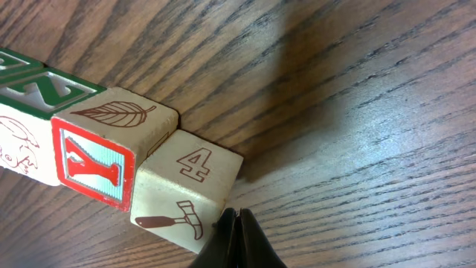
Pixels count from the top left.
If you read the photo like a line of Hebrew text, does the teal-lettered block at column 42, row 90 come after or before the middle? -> after
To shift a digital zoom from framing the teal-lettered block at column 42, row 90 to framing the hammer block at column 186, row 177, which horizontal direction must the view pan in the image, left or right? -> right
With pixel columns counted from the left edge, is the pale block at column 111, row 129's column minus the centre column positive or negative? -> negative
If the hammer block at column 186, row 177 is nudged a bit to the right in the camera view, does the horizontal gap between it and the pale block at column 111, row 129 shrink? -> no
